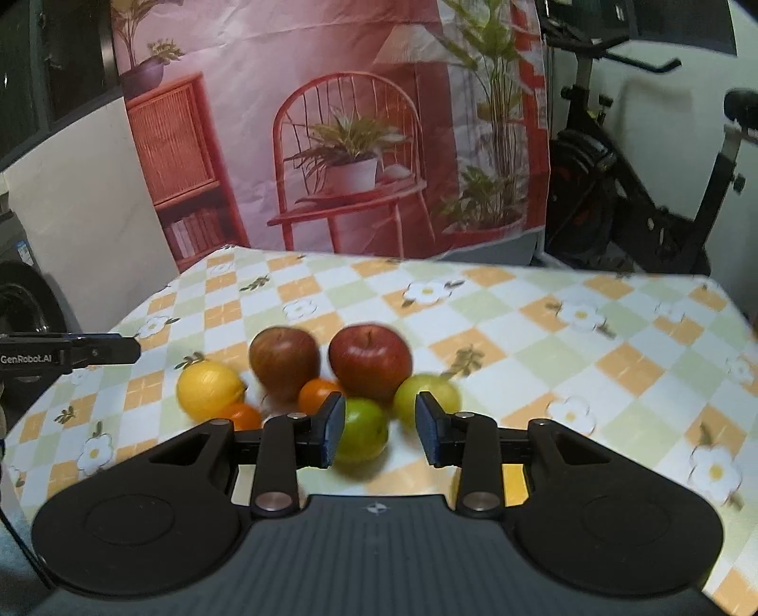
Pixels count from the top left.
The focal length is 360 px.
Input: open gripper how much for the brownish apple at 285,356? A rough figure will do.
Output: About 6 centimetres
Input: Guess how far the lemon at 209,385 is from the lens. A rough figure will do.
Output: About 26 centimetres
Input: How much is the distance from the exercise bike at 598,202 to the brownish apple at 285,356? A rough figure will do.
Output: About 120 centimetres
